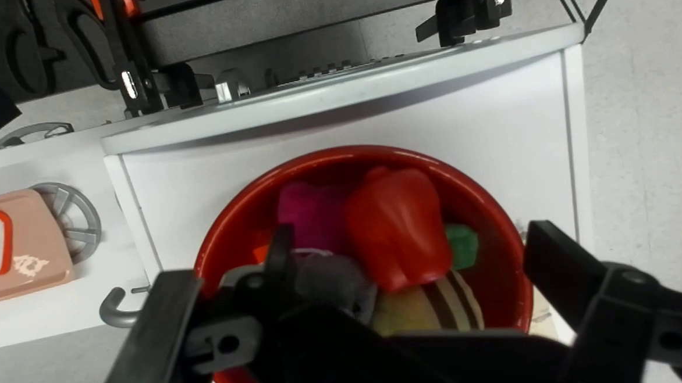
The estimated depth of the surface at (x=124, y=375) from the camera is 8.1 centimeters.
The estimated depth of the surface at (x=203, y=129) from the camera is 19.1 centimeters.
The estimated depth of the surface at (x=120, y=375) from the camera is 8.1 centimeters.
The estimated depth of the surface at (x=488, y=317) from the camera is 21.6 centimeters.
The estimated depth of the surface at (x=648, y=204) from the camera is 105.0 centimeters.
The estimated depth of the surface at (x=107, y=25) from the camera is 29.2 centimeters.
